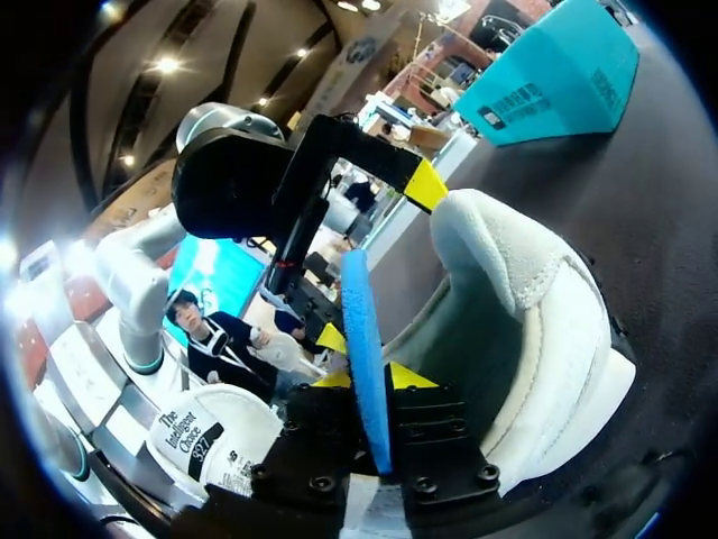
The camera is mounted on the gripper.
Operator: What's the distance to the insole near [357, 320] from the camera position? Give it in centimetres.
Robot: Approximately 5.7 cm.
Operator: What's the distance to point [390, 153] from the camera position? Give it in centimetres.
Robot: Approximately 10.8 cm.
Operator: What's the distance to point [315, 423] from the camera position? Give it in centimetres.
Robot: Approximately 6.6 cm.
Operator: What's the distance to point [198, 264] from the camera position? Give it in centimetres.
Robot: Approximately 125.5 cm.
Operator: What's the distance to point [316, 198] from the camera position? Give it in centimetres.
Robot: Approximately 14.8 cm.
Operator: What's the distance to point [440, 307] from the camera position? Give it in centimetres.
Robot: Approximately 11.5 cm.
